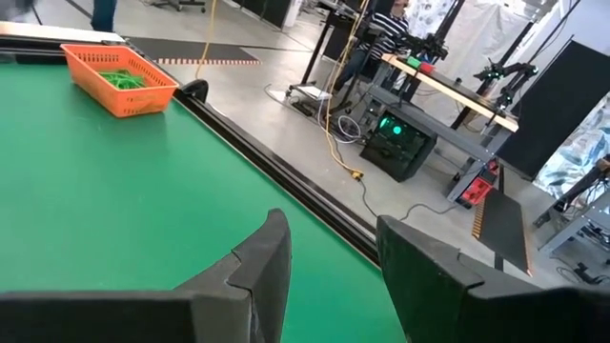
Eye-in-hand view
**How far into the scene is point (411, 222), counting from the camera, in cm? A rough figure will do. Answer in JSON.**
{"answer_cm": 225}

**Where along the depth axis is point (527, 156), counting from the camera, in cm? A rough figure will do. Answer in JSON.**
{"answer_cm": 410}

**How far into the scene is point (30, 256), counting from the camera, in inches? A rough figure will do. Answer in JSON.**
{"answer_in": 11}

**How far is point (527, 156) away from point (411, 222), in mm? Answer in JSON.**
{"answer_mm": 2914}

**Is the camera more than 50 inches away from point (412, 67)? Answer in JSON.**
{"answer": true}

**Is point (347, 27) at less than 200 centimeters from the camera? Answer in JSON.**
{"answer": false}

